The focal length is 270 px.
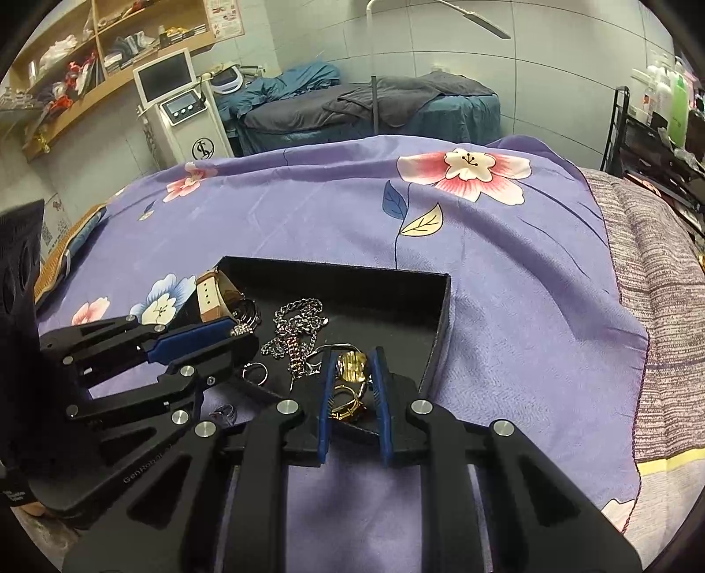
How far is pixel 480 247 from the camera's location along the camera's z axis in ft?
0.681

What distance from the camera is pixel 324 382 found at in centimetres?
9.5

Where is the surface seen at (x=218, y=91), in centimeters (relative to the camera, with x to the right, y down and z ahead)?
(-104.9, -153.2, 153.7)

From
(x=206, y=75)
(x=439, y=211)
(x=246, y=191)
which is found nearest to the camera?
(x=439, y=211)

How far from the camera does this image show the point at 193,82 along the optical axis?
1.054 meters

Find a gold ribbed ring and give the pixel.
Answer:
[351, 366]

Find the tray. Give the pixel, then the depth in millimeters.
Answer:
[443,326], 131 millimeters

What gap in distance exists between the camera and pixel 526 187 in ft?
0.807

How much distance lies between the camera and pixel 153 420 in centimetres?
7.0

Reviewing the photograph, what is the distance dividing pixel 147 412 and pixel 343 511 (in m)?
0.106

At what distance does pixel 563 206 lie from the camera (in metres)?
0.209

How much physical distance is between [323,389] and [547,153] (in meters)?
0.401

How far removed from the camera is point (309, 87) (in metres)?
1.454

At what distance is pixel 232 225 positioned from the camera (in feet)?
1.171

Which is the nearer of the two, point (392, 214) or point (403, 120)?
point (392, 214)

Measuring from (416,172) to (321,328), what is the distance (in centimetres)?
22.6

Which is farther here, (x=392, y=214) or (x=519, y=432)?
(x=392, y=214)

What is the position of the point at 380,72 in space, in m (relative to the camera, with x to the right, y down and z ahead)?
(0.183, -1.317, 1.287)

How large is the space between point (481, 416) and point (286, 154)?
47.8 centimetres

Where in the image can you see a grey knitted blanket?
(652, 282)
